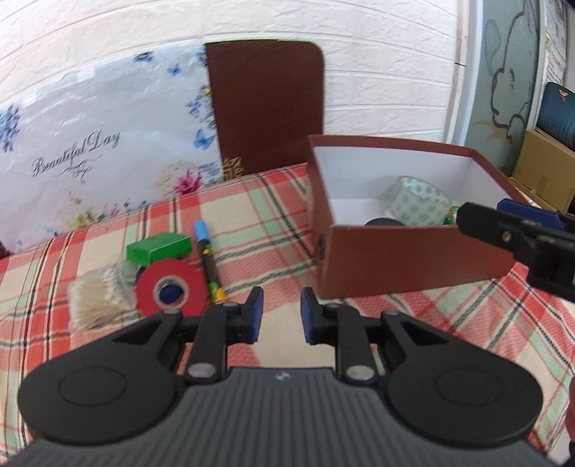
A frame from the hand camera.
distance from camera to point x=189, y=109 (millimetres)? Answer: 359 mm
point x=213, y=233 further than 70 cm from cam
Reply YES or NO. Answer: NO
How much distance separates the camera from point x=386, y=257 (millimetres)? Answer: 220 mm
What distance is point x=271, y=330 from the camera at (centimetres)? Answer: 24 cm
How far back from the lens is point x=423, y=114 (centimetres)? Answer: 59 cm
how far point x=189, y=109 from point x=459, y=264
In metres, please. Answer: 0.41 m
